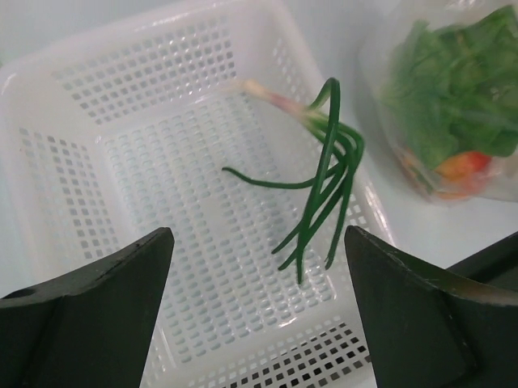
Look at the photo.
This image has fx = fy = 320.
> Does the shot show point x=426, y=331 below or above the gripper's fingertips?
In the shot, point x=426, y=331 is below the gripper's fingertips.
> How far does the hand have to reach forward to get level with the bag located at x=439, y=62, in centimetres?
It's 13.4 centimetres.
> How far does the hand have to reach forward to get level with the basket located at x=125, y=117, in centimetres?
It's 19.4 centimetres.
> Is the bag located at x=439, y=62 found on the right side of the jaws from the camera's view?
yes
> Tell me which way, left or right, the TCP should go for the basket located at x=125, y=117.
From what I can see, left.
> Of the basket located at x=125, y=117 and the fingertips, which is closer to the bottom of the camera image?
The fingertips are nearer the bottom of the camera image than the basket located at x=125, y=117.
